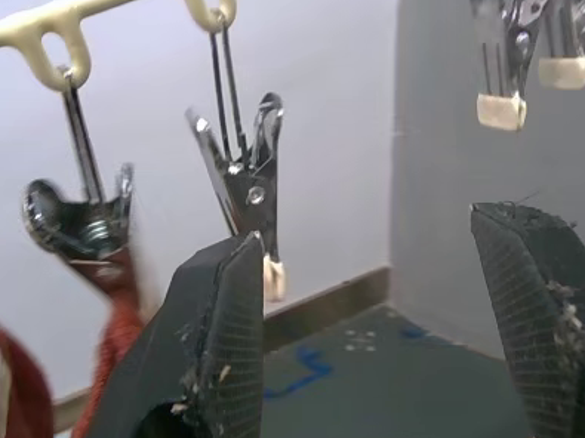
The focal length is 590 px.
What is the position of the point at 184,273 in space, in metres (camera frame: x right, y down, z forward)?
(-0.015, 0.008, 0.085)

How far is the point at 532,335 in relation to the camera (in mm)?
74

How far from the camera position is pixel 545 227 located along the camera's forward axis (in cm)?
8.2

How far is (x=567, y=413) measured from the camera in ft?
0.220

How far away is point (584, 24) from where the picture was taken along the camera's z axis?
0.204 metres

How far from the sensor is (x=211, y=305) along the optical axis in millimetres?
77

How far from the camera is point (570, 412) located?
0.066m

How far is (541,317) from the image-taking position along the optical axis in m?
0.071

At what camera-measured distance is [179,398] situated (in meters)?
0.065

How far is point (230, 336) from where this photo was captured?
7.8 cm
